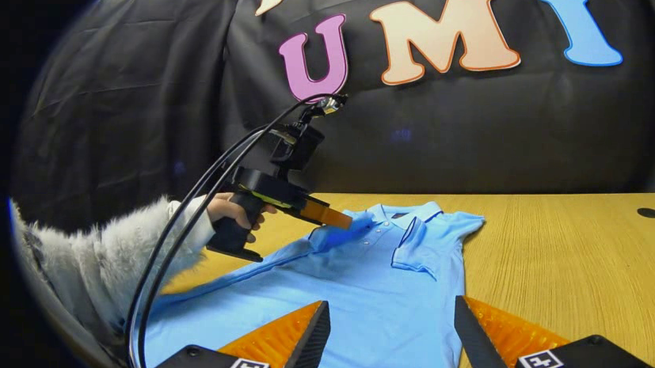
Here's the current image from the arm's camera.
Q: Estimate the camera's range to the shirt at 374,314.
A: Depth: 24.1cm.
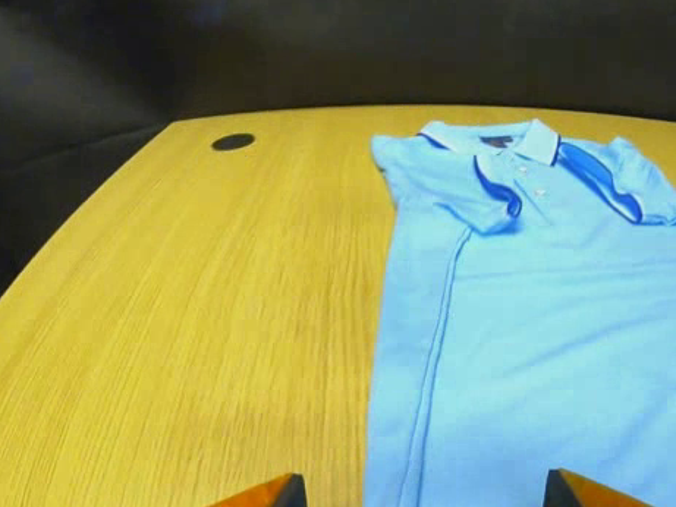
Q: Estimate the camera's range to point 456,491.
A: Depth: 17.0cm.
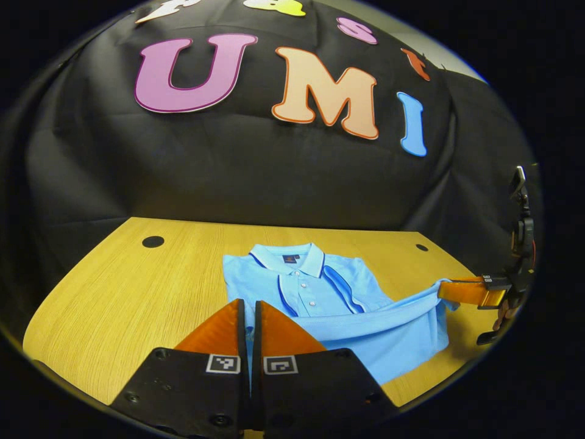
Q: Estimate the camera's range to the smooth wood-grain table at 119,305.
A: Depth: 17.2cm.
